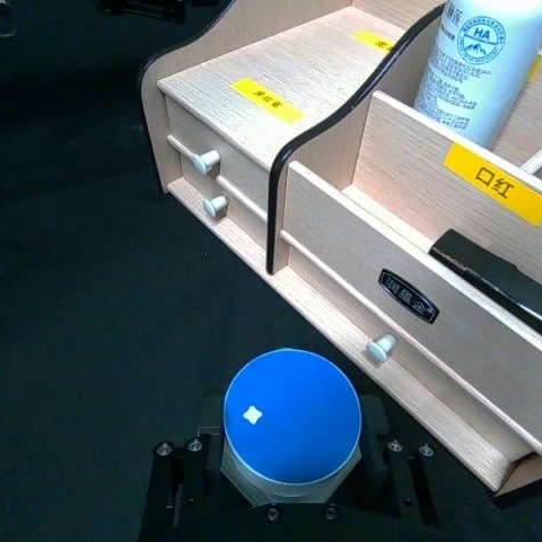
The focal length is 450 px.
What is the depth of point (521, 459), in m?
0.199
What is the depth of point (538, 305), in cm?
19.3
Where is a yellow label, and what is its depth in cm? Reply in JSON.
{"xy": [514, 194], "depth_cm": 18.9}
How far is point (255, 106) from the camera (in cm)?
24.6
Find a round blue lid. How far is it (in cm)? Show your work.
Location: (293, 418)
Edges: (292, 350), (292, 483)
Apparent span = 483 - 350 = 133 px
True span: about 5.2 cm
Distance from the camera = focal length * true span / apparent span = 450 * 5.2 / 133 = 17.6 cm
